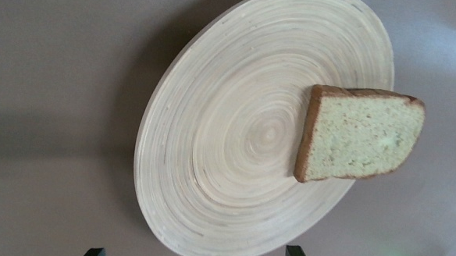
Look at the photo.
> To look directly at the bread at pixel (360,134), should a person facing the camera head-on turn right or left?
Left.
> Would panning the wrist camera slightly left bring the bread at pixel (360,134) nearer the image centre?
No.
